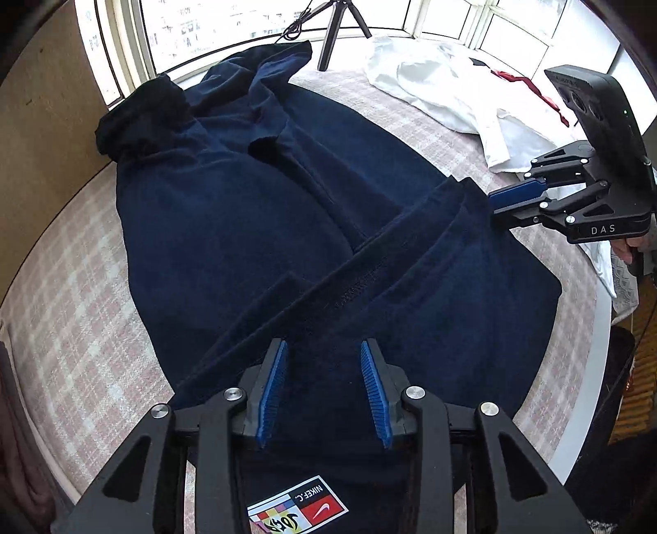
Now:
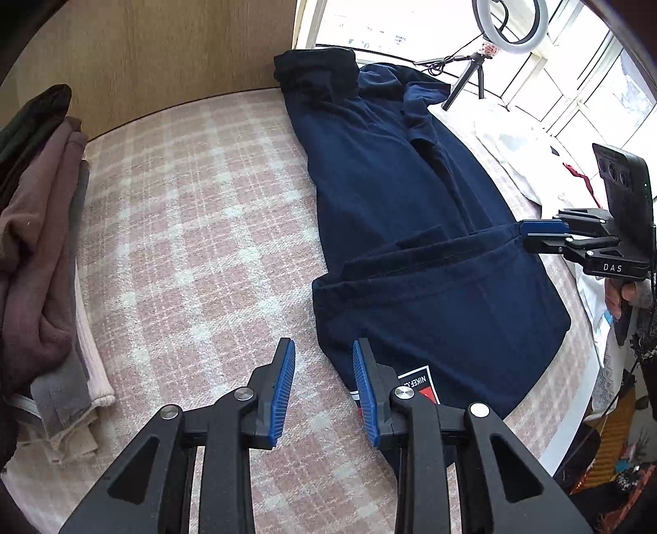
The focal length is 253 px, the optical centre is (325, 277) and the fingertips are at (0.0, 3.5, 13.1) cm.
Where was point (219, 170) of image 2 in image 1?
[76, 303]
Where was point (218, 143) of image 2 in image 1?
[72, 267]
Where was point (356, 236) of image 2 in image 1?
[183, 337]
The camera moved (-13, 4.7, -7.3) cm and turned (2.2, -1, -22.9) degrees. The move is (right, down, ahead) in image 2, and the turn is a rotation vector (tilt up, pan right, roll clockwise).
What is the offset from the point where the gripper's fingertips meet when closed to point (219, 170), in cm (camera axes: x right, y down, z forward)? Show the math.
In image 1: (76, 303)
Lens distortion: too large to triangulate
Depth by eye: about 23.9 cm
Right of the camera: about -11.6 cm
Down from the camera: about -11.6 cm
From the fingertips = (right, down, depth) - fingertips = (-11.6, -11.6, 23.9) - (0.0, 3.5, 13.1) = (-11.6, -15.1, 10.8) cm
Between the fingers? no
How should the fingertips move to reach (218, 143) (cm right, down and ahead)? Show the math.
In image 1: (72, 267)
Lens distortion: too large to triangulate
Depth by eye: about 25.4 cm
Right of the camera: about -12.9 cm
Down from the camera: about -16.0 cm
From the fingertips = (right, down, depth) - fingertips = (-12.9, -16.0, 25.4) - (0.0, 3.5, 13.1) = (-12.9, -19.5, 12.3) cm
Between the fingers? no
